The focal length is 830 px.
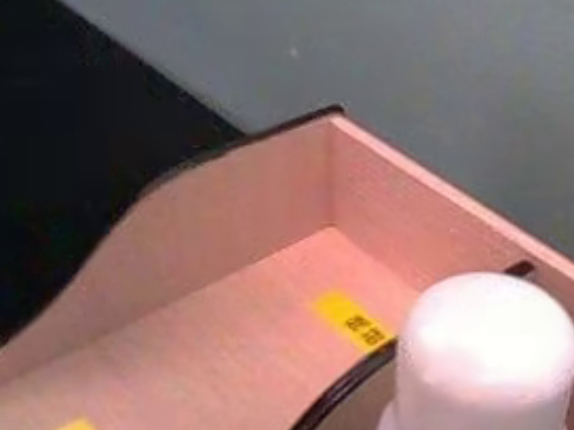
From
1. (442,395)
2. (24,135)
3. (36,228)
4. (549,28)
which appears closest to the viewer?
(442,395)

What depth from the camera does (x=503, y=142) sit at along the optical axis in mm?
390

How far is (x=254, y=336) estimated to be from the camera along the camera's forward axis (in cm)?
30.9

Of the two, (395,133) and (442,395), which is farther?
(395,133)

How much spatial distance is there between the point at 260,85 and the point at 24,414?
0.319 m

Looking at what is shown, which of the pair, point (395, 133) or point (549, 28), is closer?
point (549, 28)

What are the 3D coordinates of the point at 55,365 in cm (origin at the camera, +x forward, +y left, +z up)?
(30.3, 7.9, -5.3)

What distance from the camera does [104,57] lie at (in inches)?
26.88

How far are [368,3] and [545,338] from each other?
31.3 cm

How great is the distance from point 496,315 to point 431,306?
0.013 meters

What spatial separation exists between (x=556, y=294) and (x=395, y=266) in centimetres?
8.5

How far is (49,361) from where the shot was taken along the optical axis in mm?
304

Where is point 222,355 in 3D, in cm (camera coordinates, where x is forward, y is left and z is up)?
(30.2, 2.2, -5.0)

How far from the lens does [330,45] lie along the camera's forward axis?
1.556 ft

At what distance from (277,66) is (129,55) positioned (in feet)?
0.643

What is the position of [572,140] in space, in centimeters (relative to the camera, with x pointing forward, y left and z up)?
(35.3, -12.6, 3.3)

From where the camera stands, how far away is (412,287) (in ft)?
1.062

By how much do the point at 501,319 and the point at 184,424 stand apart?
0.498 feet

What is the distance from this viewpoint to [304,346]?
0.303 meters

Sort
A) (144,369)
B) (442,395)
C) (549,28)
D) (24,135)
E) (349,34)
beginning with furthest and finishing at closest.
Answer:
(24,135) > (349,34) > (549,28) > (144,369) > (442,395)

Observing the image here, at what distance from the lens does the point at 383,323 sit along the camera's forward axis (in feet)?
1.016

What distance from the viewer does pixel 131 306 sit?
31.5 centimetres

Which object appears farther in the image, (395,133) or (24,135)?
(24,135)
